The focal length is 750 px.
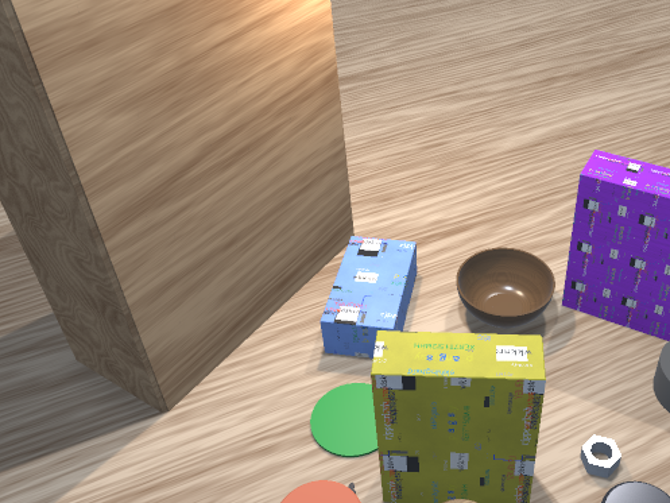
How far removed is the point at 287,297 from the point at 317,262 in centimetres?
7.0

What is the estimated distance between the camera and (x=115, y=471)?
903mm

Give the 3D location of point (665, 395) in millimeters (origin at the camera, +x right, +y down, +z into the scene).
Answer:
(395, 175, 864)

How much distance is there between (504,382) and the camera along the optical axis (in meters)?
0.67

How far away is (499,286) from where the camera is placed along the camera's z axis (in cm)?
104.8

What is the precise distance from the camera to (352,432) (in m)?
0.90

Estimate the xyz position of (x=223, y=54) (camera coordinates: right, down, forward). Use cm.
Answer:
(-11.7, -20.8, 81.1)

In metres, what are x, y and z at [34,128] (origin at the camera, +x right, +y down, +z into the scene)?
(-0.265, -0.110, 0.711)

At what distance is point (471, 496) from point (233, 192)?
437mm

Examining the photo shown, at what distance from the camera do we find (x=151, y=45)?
0.73m

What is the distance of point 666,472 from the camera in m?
0.81

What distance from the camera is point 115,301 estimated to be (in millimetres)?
837

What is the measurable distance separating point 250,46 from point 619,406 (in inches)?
23.82

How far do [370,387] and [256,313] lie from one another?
19.2 centimetres

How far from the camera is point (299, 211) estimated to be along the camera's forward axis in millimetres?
1026

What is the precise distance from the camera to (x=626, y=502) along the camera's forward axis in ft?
2.48
